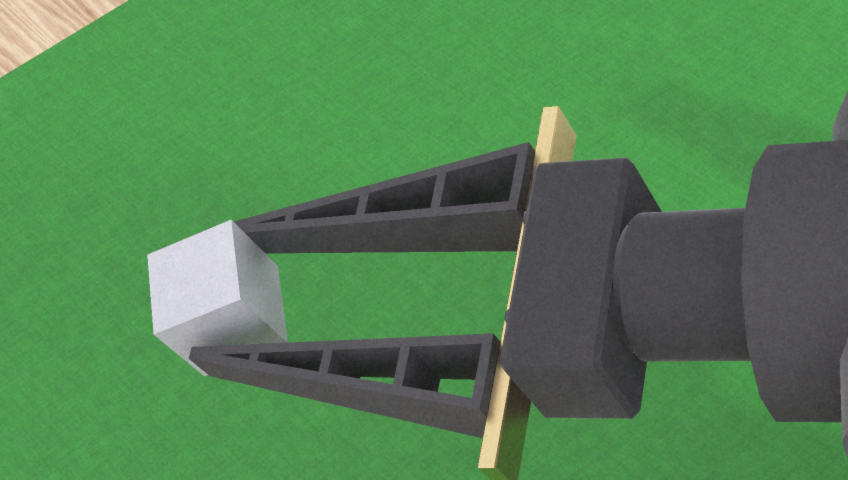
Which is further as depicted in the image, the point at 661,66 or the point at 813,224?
the point at 661,66

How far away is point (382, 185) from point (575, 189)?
7.5 centimetres

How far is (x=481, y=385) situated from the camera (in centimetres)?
48.3

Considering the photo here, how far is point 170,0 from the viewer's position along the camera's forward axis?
97.0 centimetres

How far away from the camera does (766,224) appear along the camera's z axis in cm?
43.9

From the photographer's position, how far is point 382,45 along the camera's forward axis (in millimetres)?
918

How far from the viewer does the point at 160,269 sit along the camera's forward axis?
55.5cm

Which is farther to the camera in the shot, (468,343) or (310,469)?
(310,469)

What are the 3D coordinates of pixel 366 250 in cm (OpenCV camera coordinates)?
(-1.9, 0.4, 55.5)

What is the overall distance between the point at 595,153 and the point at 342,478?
0.737ft

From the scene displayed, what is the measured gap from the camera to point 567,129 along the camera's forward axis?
0.534m

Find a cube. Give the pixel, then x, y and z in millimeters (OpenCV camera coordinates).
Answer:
(215, 292), at (-69, 17, 540)

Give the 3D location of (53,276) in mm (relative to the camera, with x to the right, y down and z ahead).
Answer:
(-188, 19, 834)

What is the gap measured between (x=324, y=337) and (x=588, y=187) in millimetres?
313

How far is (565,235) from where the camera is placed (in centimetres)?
48.8

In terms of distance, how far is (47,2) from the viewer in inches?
95.06

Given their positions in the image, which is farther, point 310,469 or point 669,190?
point 669,190

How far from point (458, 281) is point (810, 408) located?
358mm
